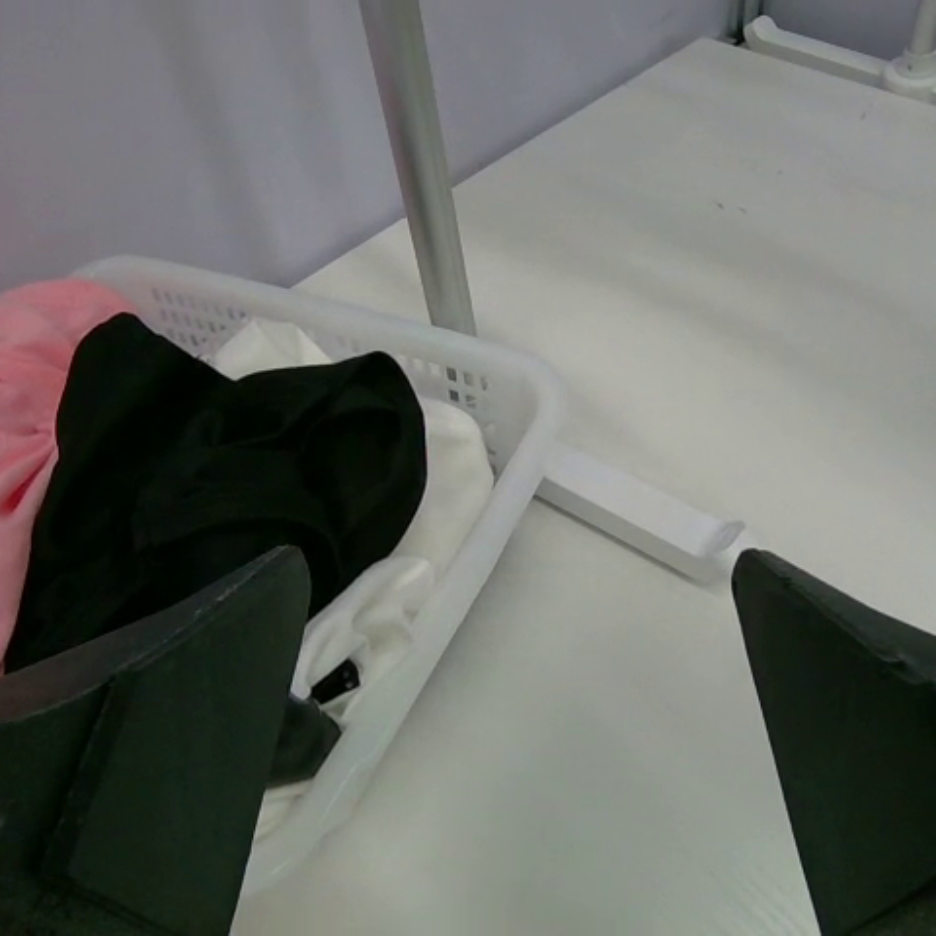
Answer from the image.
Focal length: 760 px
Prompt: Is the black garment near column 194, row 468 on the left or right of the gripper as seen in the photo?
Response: left

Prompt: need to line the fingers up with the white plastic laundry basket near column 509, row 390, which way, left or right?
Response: left

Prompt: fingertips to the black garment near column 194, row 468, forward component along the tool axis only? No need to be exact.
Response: 10 centimetres

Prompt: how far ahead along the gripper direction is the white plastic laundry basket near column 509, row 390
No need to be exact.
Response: 19 centimetres

